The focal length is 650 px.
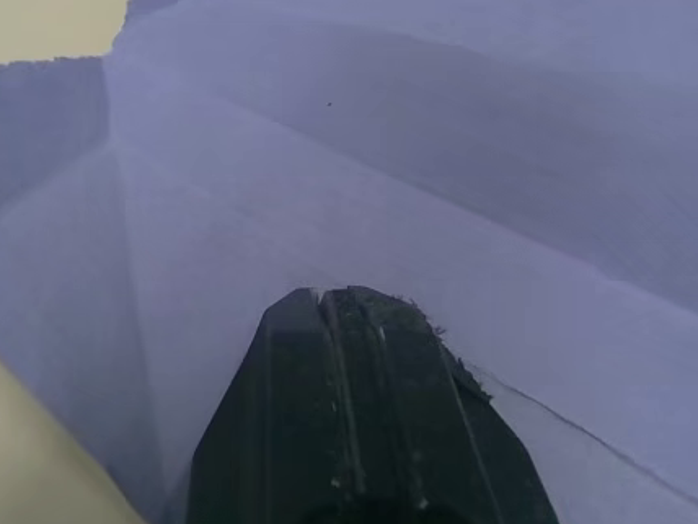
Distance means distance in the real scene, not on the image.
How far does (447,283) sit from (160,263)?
0.154 feet

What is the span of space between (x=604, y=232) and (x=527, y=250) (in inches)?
0.45

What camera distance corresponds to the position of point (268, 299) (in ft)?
0.33

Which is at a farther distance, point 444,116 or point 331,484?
point 444,116

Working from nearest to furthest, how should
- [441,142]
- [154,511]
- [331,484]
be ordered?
1. [331,484]
2. [154,511]
3. [441,142]

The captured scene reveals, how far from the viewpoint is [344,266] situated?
106mm

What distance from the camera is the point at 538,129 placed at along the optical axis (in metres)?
0.11

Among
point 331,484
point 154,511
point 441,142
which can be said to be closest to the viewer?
point 331,484

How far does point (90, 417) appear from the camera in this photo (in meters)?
0.09

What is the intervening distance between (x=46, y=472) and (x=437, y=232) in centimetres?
6.9

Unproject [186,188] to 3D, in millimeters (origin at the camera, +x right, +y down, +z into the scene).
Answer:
(-29, -13, 114)

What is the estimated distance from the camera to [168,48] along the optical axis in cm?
12.8

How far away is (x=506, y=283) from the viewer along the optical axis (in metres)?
0.10

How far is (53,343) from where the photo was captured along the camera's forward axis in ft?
0.30

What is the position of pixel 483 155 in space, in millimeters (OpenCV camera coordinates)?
(22, -18, 110)

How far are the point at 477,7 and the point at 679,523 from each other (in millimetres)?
92

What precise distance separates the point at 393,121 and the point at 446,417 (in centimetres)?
6.6

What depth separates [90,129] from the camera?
11.7 cm

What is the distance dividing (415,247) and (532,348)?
0.03 m

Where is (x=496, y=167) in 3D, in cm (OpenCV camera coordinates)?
(2.4, -1.6, 10.9)

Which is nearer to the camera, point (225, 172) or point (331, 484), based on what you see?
point (331, 484)

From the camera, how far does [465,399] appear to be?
6.8cm

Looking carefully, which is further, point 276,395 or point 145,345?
point 145,345
